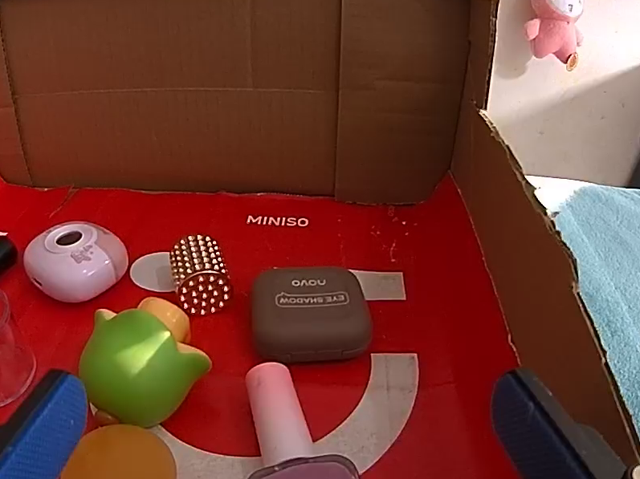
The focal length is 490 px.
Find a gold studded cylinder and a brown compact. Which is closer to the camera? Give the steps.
Gold studded cylinder: pixel (203, 289), depth ≈ 21.4 cm
Brown compact: pixel (310, 314), depth ≈ 19.3 cm
Compare the depths: 19.3 < 21.4
Closer to the camera: brown compact
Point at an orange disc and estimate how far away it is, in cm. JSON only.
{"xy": [118, 476], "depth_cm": 13.0}
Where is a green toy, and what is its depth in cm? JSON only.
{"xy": [136, 371], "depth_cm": 15.1}
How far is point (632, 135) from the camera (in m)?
1.16
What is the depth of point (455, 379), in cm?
18.1
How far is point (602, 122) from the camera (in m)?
1.15
